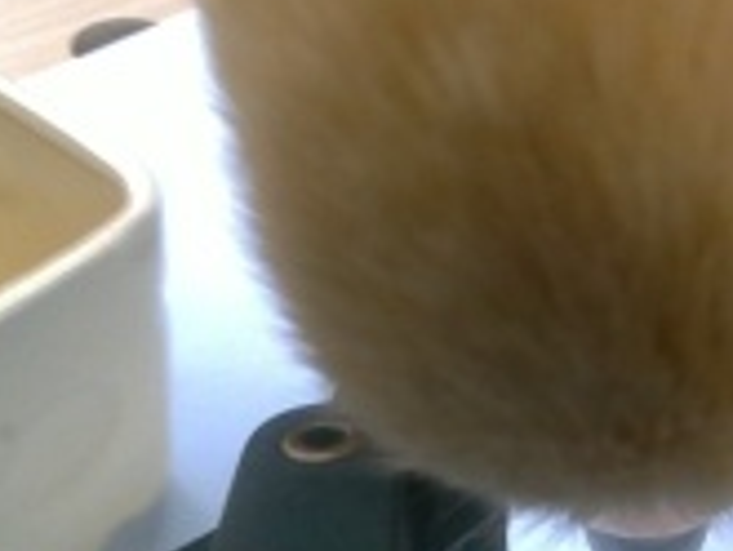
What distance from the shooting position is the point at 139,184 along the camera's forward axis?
8.19 inches

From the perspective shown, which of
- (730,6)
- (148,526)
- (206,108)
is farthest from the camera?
(206,108)

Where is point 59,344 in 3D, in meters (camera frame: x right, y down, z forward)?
(-0.058, 0.013, 0.200)

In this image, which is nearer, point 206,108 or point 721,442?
point 721,442

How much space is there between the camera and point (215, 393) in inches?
12.15

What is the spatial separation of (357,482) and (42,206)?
0.183 meters

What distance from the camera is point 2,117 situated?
228mm

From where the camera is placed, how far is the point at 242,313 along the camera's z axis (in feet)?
1.089

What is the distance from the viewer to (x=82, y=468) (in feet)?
0.761

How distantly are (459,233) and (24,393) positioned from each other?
0.165 m

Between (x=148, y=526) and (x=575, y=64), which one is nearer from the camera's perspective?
(x=575, y=64)

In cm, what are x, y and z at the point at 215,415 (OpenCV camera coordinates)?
(-4.3, 4.1, 30.2)

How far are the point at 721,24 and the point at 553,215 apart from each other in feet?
0.041

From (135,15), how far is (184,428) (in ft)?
0.851

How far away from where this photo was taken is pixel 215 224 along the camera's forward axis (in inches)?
14.17

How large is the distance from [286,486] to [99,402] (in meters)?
0.159

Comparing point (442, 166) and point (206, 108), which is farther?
point (206, 108)

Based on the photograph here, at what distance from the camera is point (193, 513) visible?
0.280 metres

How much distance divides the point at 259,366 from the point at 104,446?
0.088 m

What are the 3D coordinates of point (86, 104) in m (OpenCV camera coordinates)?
(-0.108, -0.068, 0.401)

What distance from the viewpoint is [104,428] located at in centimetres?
23.0

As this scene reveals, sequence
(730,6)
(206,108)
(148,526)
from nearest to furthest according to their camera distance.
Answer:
1. (730,6)
2. (148,526)
3. (206,108)

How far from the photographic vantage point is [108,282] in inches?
8.00
